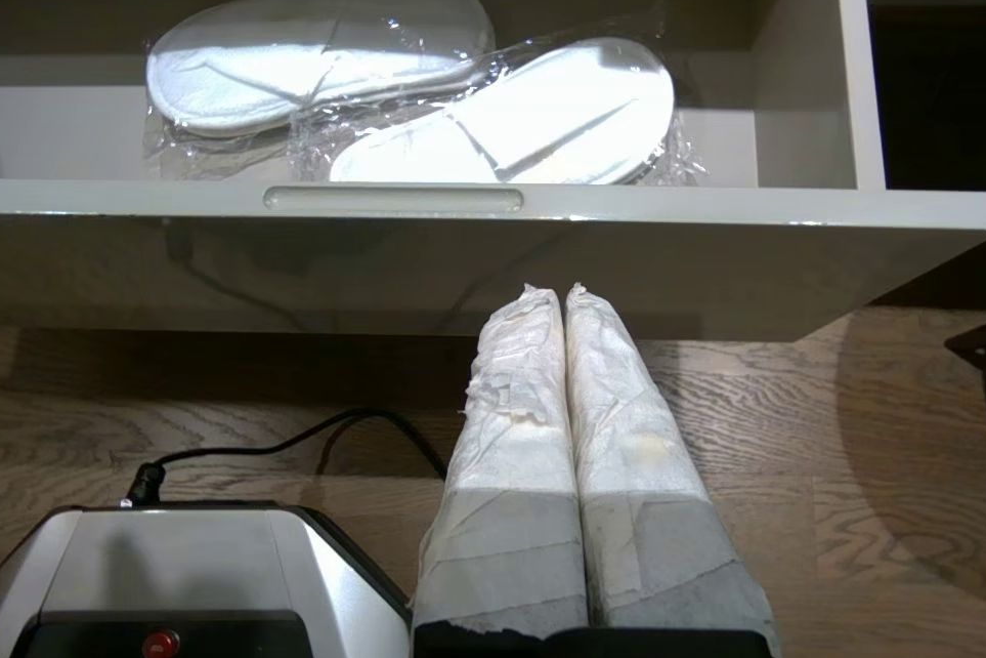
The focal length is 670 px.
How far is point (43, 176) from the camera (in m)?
0.545
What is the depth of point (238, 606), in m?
0.609
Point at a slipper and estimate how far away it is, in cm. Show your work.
Position in the image: (292, 48)
Opposite edges: (147, 87), (484, 13)
Apparent span = √((484 − 147)² + (87 − 13)²) = 345 px
Physical span ≈ 27.1 cm
Distance = focal length × physical span / apparent span = 670 × 27.1 / 345 = 52.6 cm
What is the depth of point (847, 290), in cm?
37.8
